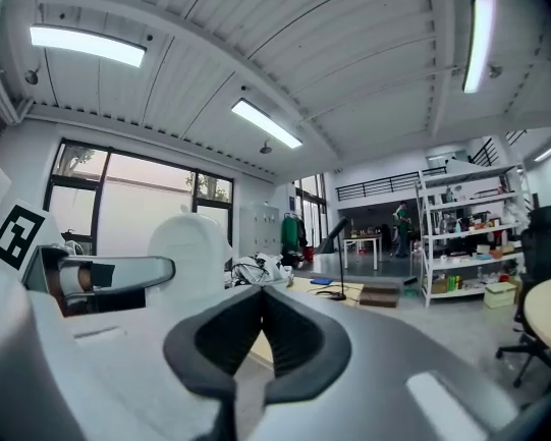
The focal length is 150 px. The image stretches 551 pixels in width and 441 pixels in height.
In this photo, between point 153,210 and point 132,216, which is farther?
point 153,210

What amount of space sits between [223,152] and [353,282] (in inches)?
144.68

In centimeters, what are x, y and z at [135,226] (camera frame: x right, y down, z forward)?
(-220.8, 13.3, 189.2)

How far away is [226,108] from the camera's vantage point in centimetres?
167.4

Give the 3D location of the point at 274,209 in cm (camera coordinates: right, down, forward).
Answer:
(-2.1, -25.4, 347.3)

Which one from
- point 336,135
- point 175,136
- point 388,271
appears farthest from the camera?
point 388,271

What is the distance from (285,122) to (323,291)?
224.3cm

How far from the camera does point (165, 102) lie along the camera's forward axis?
134.3cm

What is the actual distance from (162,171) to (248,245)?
7.090ft

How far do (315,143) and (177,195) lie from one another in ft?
9.048

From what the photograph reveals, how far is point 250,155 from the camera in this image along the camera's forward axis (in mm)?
3013

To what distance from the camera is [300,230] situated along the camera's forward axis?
4.329 m

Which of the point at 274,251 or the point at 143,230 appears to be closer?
the point at 143,230

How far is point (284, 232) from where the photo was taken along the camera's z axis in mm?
4216

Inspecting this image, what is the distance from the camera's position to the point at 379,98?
1486 mm

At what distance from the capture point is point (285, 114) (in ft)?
6.185

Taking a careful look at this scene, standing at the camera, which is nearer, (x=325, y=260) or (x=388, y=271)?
(x=388, y=271)

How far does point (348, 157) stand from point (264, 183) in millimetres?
2140

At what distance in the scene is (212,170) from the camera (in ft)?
9.485

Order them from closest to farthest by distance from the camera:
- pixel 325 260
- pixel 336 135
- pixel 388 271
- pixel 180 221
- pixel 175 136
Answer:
pixel 180 221, pixel 175 136, pixel 336 135, pixel 388 271, pixel 325 260

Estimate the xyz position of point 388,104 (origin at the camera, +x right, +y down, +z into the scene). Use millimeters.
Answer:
(1643, -1603, 1562)

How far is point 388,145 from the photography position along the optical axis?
2417mm

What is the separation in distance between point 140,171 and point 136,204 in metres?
0.568
